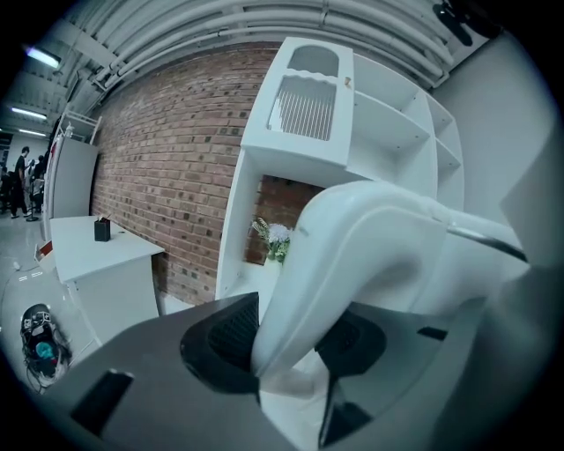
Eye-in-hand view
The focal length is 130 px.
depth to the point at (x=341, y=181) (m): 0.45
measured distance the point at (x=358, y=176) to the point at (x=309, y=118) (m): 0.23
farther from camera (the point at (x=309, y=118) vs the point at (x=215, y=207)): point at (x=215, y=207)
distance from the point at (x=181, y=225) to the point at (x=259, y=176) (m): 0.57
